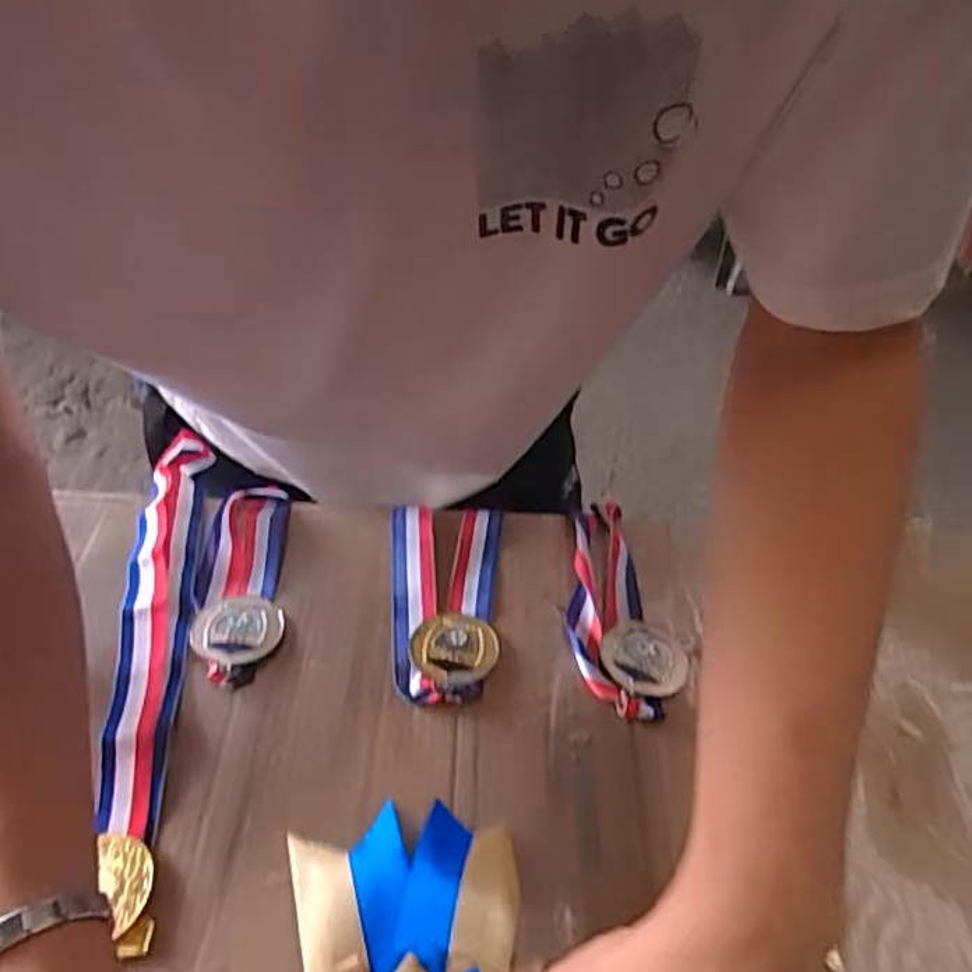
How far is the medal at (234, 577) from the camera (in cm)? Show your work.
Edge pixels: (267, 489), (226, 685)
Real span ≈ 12.0 cm
Span in pixels = sqrt((267 - 226)^2 + (685 - 489)^2) = 200 px
Focal length ≈ 810 px
Depth = focal length * real span / span in pixels = 810 * 12.0 / 200 = 48.6 cm
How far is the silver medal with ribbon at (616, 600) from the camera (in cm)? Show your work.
Edge pixels: (573, 519), (663, 717)
Real span ≈ 12.8 cm
Span in pixels = sqrt((663 - 573)^2 + (717 - 519)^2) = 217 px
Depth = focal length * real span / span in pixels = 810 * 12.8 / 217 = 47.8 cm
